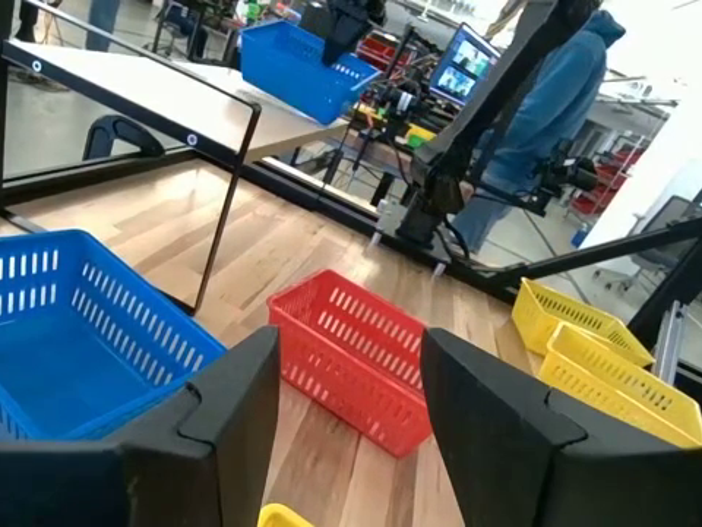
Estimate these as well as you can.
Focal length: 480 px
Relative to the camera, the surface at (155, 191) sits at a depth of 567 millimeters.
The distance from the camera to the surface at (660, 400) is 529 millimeters.
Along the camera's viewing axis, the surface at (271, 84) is 576 millimeters out.
